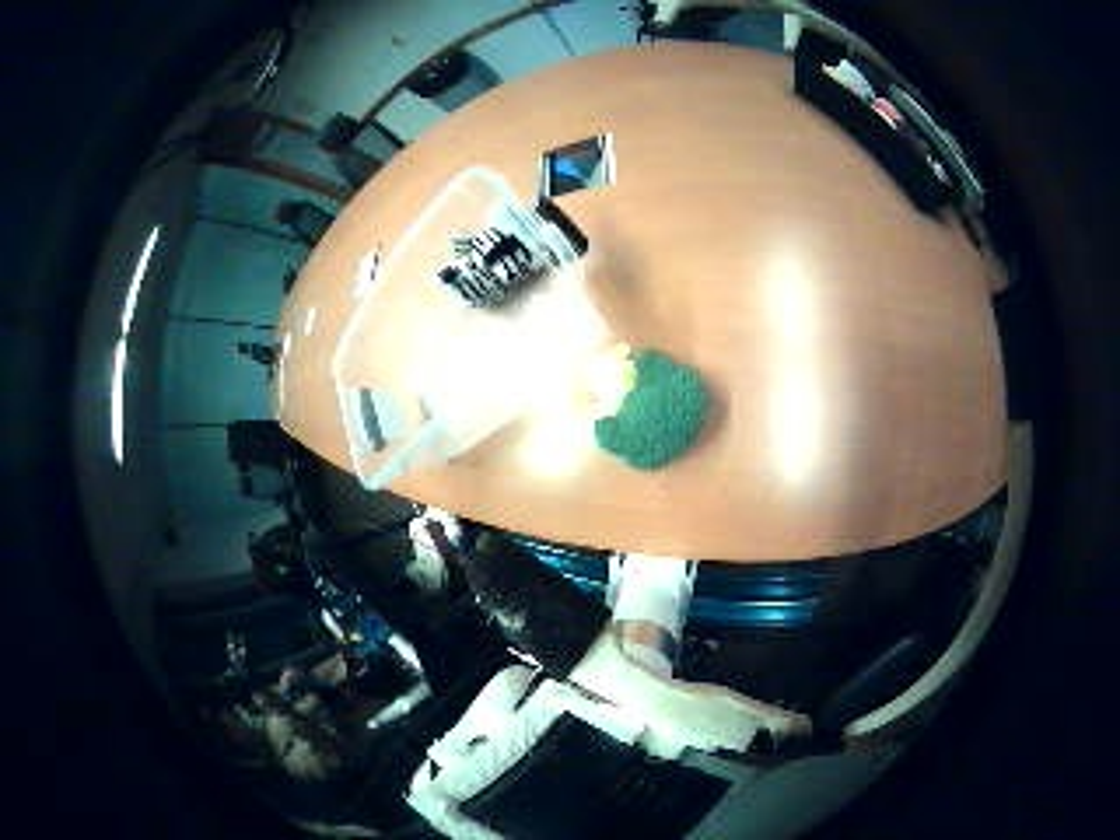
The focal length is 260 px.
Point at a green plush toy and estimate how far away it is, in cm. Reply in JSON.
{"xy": [656, 425], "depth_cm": 25.1}
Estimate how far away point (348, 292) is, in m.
0.776
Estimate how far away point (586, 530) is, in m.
0.378
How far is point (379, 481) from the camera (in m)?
0.335
